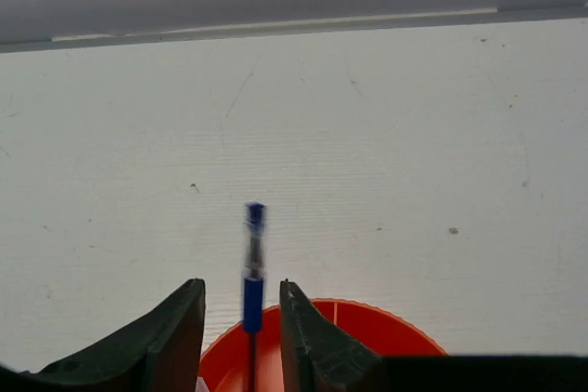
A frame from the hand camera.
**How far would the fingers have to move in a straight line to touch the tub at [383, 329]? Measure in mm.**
approximately 92 millimetres

